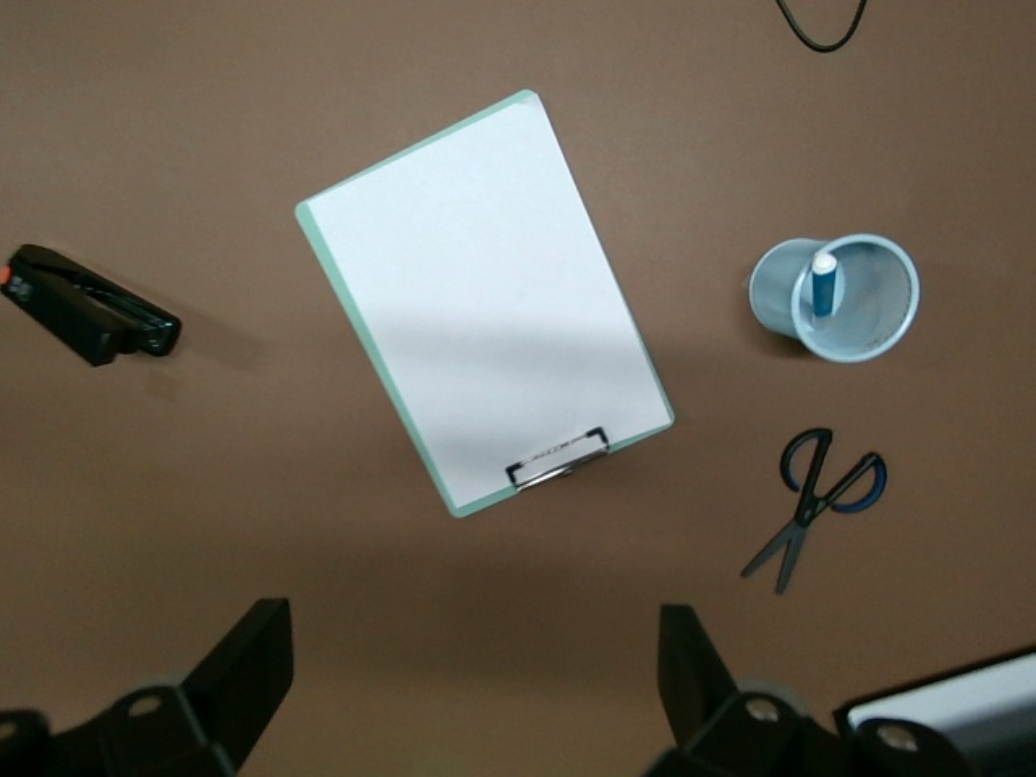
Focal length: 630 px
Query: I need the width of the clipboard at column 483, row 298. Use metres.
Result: 0.222 metres
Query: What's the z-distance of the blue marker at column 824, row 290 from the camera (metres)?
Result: 0.454 metres
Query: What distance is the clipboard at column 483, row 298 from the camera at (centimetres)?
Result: 53.8 centimetres
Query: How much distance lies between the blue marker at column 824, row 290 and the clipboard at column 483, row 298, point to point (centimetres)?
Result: 26.7 centimetres
